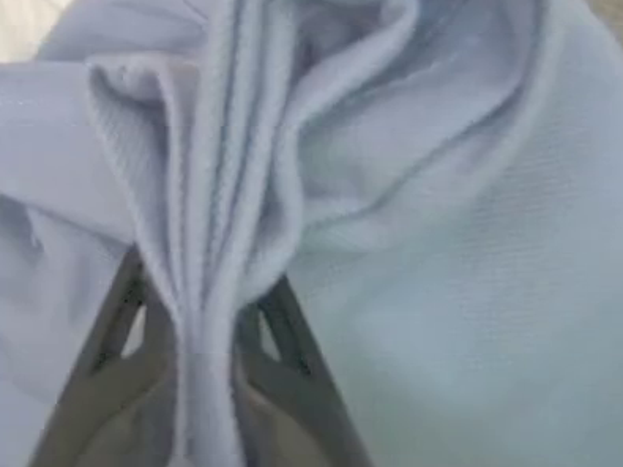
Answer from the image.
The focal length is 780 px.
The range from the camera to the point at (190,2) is 198 millimeters.
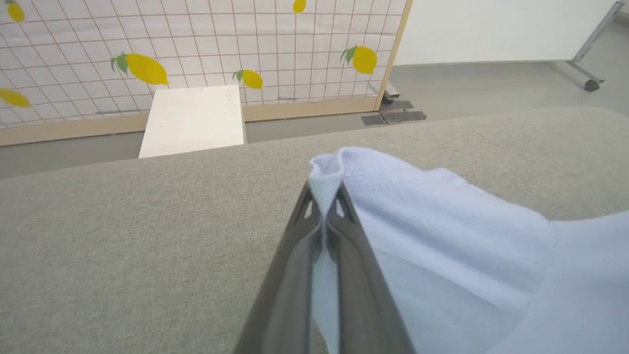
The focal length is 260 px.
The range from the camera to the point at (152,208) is 233 millimeters.
